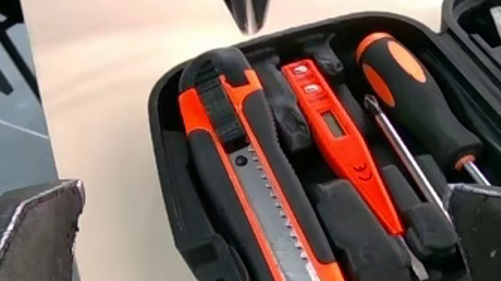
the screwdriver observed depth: 10.0 in
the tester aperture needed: 0.7 in
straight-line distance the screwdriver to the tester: 1.5 in
